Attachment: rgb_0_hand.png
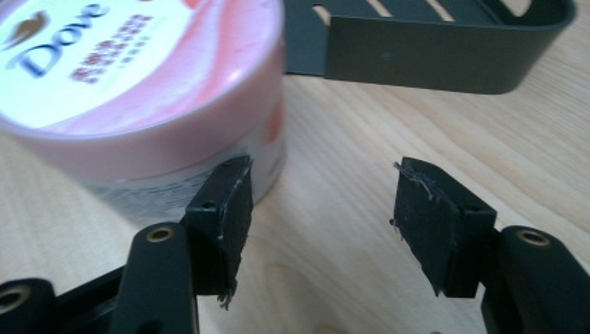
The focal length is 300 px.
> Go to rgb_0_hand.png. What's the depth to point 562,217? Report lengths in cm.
13.4 centimeters
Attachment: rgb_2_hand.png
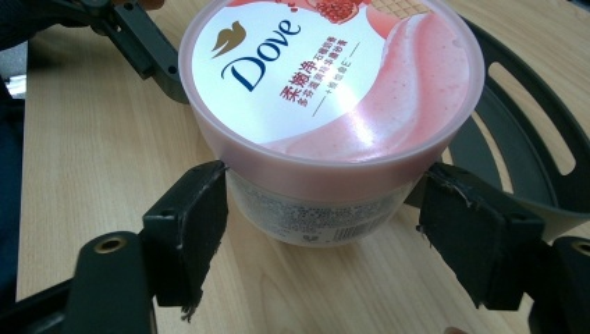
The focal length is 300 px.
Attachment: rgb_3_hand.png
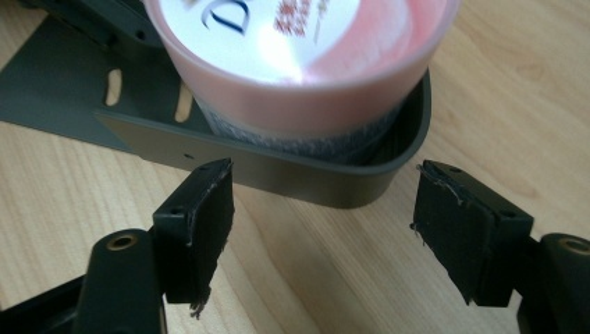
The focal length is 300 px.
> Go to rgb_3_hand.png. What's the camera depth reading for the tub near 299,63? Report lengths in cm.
7.7 centimeters
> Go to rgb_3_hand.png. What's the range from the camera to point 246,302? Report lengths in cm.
12.2 centimeters
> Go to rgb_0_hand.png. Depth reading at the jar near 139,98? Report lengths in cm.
7.8 centimeters
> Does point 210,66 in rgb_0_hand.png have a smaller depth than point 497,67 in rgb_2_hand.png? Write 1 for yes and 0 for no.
1
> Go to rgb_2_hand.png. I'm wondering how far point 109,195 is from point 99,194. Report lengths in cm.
0.7 centimeters
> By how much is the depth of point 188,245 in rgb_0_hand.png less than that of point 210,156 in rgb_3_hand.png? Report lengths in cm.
5.6 centimeters
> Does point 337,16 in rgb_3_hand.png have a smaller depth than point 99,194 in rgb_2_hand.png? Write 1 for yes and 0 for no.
1
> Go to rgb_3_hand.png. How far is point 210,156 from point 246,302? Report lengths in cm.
6.1 centimeters
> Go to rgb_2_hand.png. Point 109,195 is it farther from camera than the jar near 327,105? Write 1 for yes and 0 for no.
1
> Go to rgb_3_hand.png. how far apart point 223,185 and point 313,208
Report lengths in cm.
6.4 centimeters
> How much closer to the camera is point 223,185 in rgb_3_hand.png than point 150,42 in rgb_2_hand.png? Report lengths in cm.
9.4 centimeters
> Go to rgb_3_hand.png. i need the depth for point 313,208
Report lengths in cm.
13.7 centimeters
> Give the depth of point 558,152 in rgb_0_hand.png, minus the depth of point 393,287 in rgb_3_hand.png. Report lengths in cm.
2.9 centimeters
